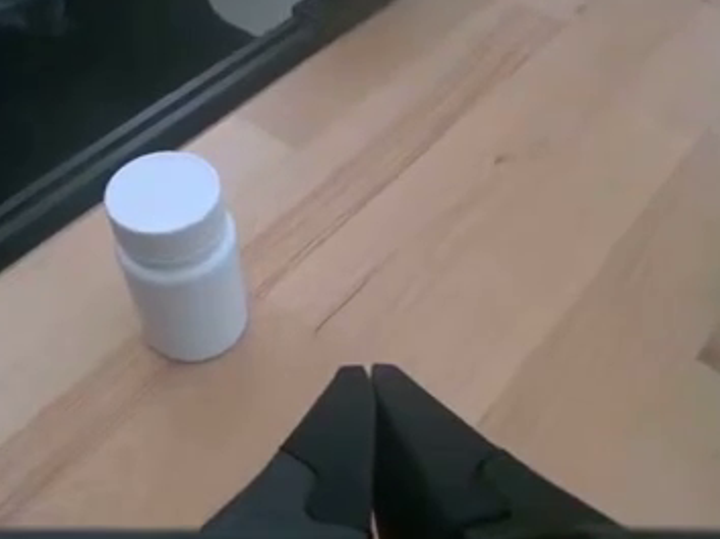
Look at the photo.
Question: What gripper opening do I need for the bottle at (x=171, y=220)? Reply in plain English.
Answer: Edge to edge, the bottle at (x=171, y=220) spans 0.036 metres.

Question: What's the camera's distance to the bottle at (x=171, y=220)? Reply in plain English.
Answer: Relative to the camera, the bottle at (x=171, y=220) sits at a depth of 0.189 metres.

